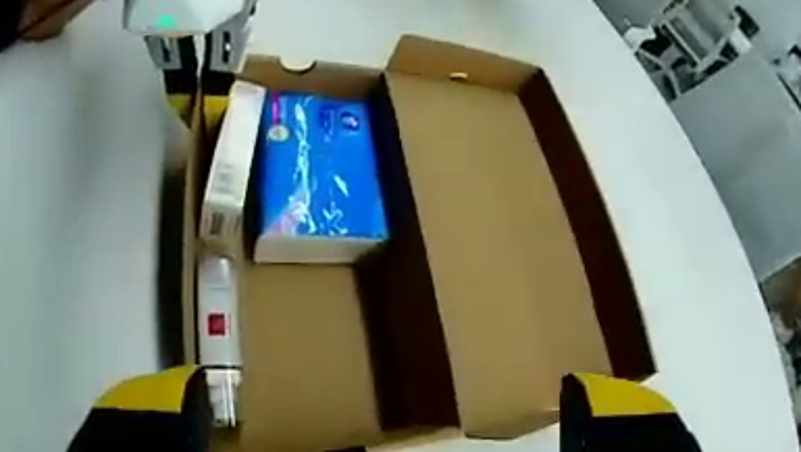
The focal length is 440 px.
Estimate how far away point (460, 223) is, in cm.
31.5
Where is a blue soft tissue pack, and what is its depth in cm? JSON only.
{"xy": [323, 209], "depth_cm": 32.3}
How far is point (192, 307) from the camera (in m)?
0.262
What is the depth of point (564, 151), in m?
0.371
